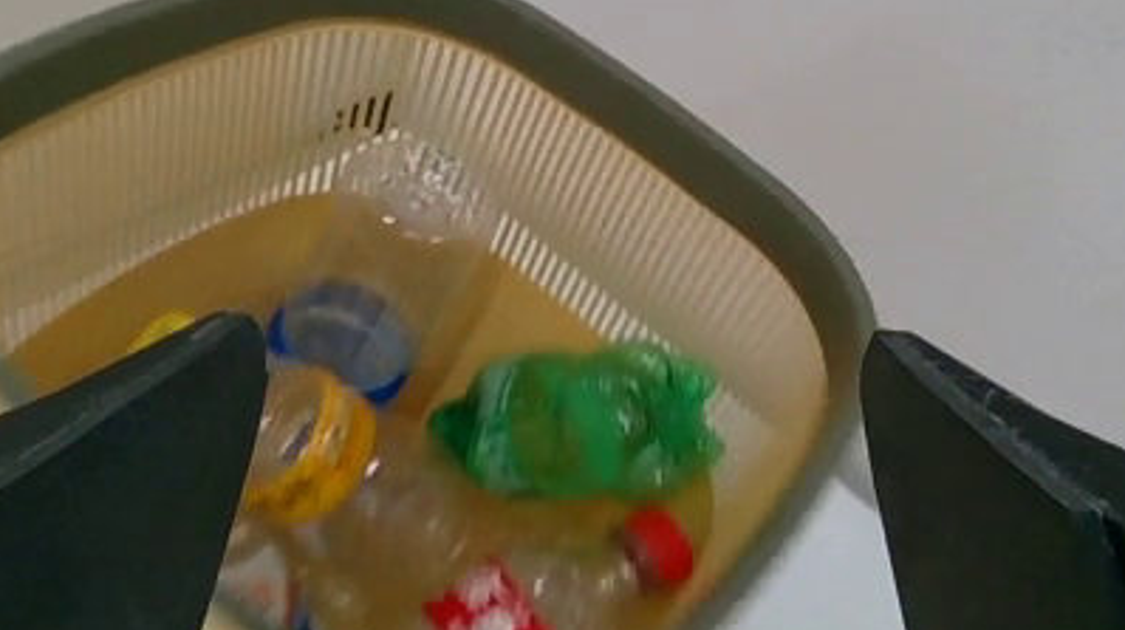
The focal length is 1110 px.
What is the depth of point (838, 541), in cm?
68.5
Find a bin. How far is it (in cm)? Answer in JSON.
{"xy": [128, 168], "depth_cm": 37.7}
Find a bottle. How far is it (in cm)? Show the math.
Pixel: (411, 224)
Endpoints: (320, 237), (460, 299)
Span in the image = √((460 − 320)² + (299 − 237)²) = 153 px
Actual span ≈ 6.6 cm
Distance = focal length × actual span / span in the image = 1110 × 6.6 / 153 = 47.9 cm
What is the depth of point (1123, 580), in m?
0.076
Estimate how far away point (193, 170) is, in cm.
40.7
